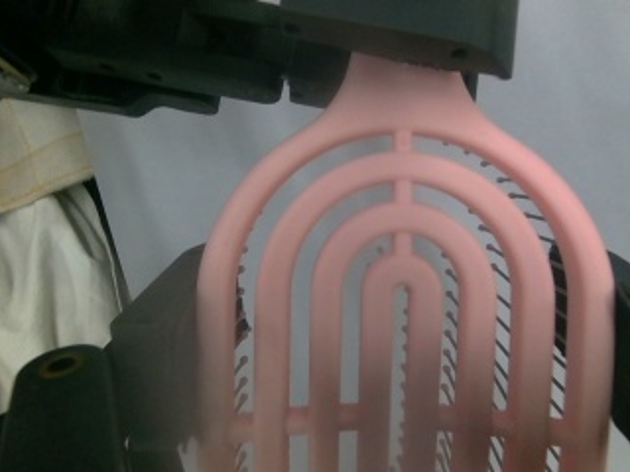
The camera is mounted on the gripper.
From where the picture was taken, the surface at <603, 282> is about 7.0 cm away.
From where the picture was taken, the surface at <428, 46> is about 6.5 cm away.
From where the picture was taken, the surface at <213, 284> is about 7.8 cm away.
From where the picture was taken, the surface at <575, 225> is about 7.1 cm away.
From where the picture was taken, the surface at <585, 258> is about 7.0 cm away.
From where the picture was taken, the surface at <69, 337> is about 28.4 cm away.
